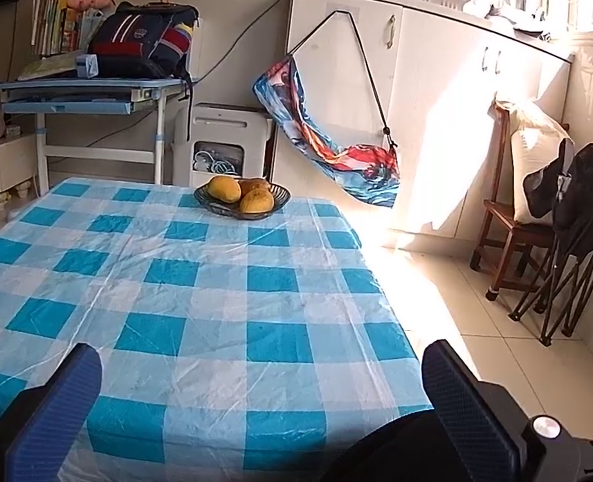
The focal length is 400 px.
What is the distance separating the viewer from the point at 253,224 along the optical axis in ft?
1.855

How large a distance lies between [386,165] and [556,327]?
0.842m

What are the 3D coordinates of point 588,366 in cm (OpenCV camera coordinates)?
(98.5, 41.3, 100.4)

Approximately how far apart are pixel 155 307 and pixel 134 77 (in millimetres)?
1058

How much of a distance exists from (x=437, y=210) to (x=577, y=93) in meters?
0.825

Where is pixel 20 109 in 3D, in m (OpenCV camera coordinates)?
(-0.999, -0.485, 1.133)

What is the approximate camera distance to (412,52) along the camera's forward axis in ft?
4.236

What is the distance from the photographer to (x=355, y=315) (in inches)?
15.05

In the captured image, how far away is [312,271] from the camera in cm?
45.8

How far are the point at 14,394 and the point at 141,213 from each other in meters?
0.363

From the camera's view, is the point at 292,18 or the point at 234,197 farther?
the point at 292,18

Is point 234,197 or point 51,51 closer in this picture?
point 234,197

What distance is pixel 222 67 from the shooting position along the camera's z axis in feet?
5.044

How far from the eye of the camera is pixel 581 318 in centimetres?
116.0

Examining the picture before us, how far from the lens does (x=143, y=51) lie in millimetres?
1090

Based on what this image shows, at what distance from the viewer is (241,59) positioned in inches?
60.00

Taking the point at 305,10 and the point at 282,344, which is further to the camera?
the point at 305,10

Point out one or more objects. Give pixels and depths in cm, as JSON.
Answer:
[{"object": "tablecloth", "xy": [198, 295], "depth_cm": 38.5}]
